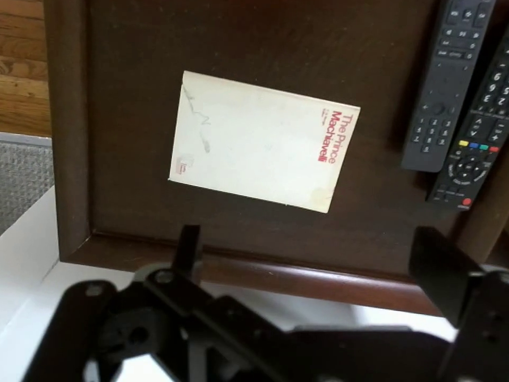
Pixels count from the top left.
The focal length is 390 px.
1. Edge to edge, how wide is the book near column 264, row 142, in cm?
12.8
2. Please report the distance between the lens and the book near column 264, row 142. Report lengths in cm.
43.2
3. How big is the book near column 264, row 142 along its longest side, in cm?
19.0
4. Depth to the bench near column 127, row 133, please. Report lengths in cm.
43.6
